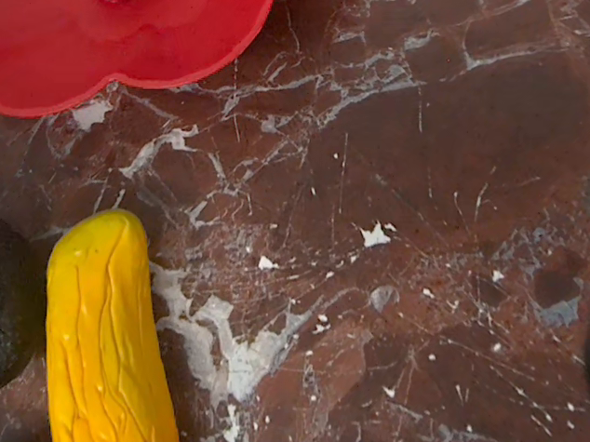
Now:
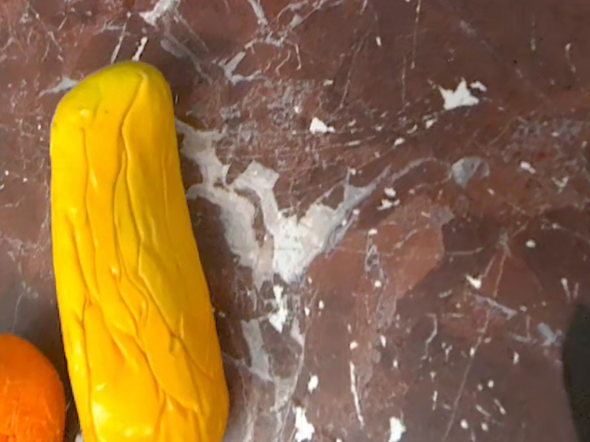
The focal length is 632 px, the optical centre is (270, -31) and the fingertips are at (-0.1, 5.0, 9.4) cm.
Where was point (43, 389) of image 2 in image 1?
out of view
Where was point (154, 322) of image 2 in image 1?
[131, 431]
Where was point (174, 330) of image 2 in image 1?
[147, 439]
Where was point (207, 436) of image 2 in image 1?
out of view
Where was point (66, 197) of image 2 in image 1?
[61, 325]
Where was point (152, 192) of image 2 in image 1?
[130, 321]
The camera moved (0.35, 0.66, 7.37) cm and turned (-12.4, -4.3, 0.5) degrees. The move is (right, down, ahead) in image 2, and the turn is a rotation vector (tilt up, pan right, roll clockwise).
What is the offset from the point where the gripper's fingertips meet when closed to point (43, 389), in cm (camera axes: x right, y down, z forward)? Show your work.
Same point in image 1: out of view, so can't triangulate
Depth ≈ 20.1 cm
Right of the camera ≈ -7.2 cm
Down from the camera ≈ 12.5 cm
From the fingertips = (right, down, depth) - fingertips = (-7.2, 12.5, 20.1) - (-0.1, 5.0, 9.4) = (-7.1, 7.5, 10.7) cm
Between the fingers? no
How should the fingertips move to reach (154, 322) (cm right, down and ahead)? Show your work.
Same point in image 1: (131, 431)
Lens distortion: small, but non-square pixels can throw off triangulation
Depth ≈ 18.7 cm
Right of the camera ≈ -3.4 cm
Down from the camera ≈ 9.8 cm
From the fingertips = (right, down, depth) - fingertips = (-3.4, 9.8, 18.7) - (-0.1, 5.0, 9.4) = (-3.3, 4.8, 9.3) cm
Between the fingers? no
